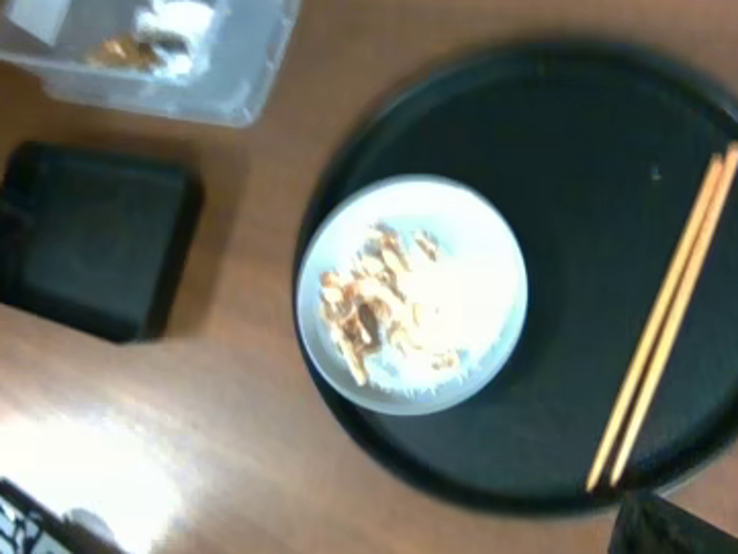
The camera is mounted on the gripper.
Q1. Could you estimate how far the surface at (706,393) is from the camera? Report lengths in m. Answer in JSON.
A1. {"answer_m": 0.461}

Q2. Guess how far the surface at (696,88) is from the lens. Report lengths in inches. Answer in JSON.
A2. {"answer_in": 19.2}

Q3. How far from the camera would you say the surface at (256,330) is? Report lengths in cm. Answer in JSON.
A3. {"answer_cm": 60.1}

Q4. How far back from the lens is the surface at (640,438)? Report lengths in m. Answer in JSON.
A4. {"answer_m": 0.470}

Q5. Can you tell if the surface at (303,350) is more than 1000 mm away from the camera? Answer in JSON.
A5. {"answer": false}

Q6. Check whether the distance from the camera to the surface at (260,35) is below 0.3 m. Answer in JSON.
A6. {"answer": false}

